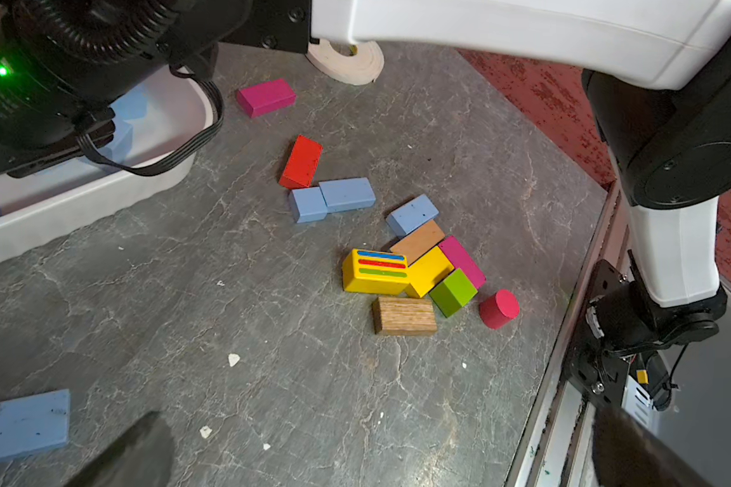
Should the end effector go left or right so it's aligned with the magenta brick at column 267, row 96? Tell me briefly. For the magenta brick at column 267, row 96, it's left.
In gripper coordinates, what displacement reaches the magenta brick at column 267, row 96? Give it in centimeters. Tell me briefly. Move the gripper 12.8cm to the left, 4.4cm down and 40.7cm forward.
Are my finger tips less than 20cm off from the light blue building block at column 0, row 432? no
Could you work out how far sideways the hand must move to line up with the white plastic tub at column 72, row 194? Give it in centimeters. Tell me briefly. It's 20.2cm to the left.
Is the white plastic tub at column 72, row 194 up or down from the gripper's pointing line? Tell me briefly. The gripper should go down.
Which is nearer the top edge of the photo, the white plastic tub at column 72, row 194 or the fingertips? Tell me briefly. The white plastic tub at column 72, row 194 is nearer the top of the photo than the fingertips.
